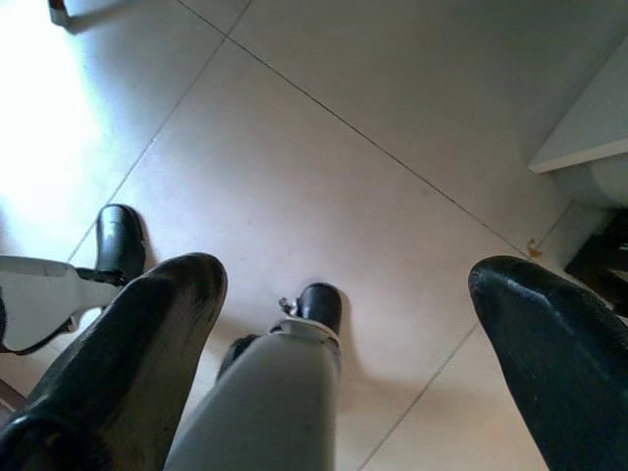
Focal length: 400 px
Question: Tell me which of point (349,201) and point (166,322) is more distant from the lens.
Answer: It's point (349,201).

Question: Tell me which of point (292,147) and point (568,292) is more distant from the lens.
Answer: It's point (292,147).

Question: distance from camera to point (127,230)? Use millimeters.
Answer: Point (127,230) sits about 610 mm away.

Question: Length of the straight line joining point (292,147) and point (166,322)? Use millimeters.
Answer: 551 mm

Question: Are the camera and point (74,136) separated by more than 800 mm?
Answer: No.

Question: Is point (387,296) less than 300 mm away from where the picture was taken?
Answer: No.

